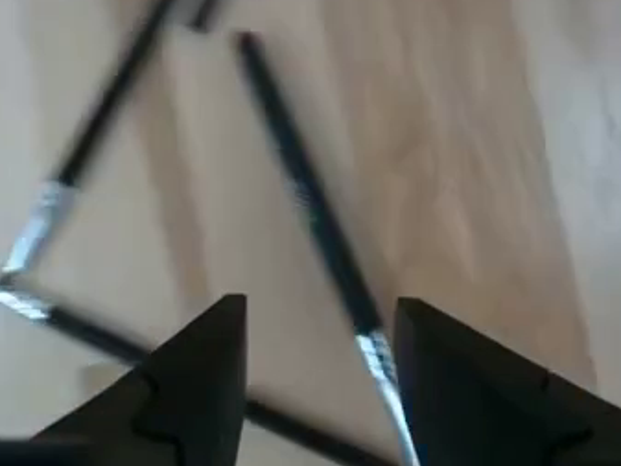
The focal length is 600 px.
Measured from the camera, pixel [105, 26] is 16.4cm away.
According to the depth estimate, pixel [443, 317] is 9.7cm from the camera.
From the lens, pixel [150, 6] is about 16.1cm away.
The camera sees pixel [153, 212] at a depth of 16.3cm.
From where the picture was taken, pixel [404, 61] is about 15.2cm away.
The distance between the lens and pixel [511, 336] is 14.9cm.
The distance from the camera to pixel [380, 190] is 15.3cm.
